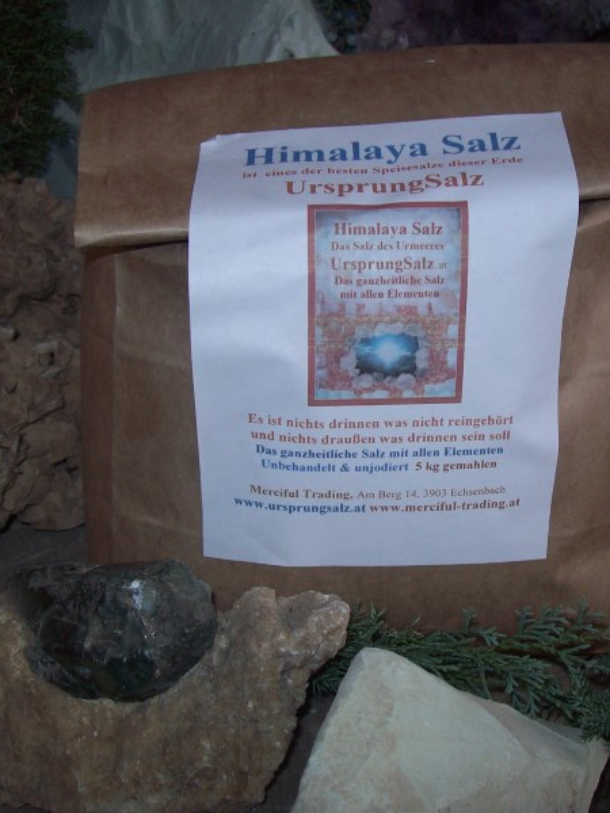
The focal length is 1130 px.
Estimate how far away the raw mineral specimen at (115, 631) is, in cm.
45.2
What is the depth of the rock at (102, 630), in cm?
45.2
